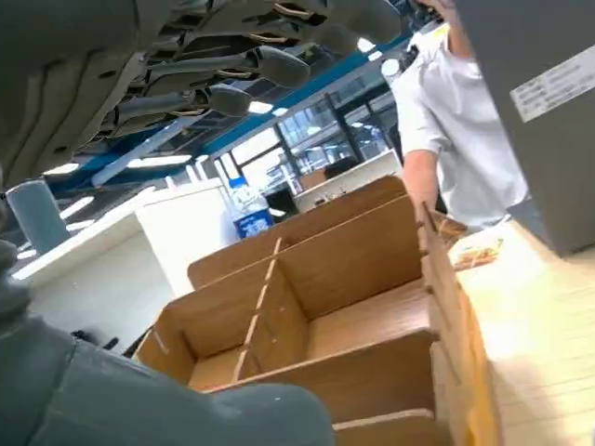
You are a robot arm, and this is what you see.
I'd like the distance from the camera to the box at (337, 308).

Seen from the camera, the box at (337, 308) lies at a depth of 9.9 in.

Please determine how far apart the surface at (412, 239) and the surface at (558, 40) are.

The straight-line distance between the surface at (412, 239) and the surface at (558, 40) is 8.2 in.

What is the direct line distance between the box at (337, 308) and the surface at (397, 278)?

The real-world distance between the box at (337, 308) and the surface at (397, 278) is approximately 1.7 in.

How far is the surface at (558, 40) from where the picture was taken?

The distance from the camera to the surface at (558, 40) is 11.8 in.

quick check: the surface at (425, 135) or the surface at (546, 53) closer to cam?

In the depth comparison of the surface at (425, 135) and the surface at (546, 53), the closer one is the surface at (546, 53).

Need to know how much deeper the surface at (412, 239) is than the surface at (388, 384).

From the viewpoint, the surface at (412, 239) is farther than the surface at (388, 384) by approximately 3.0 in.

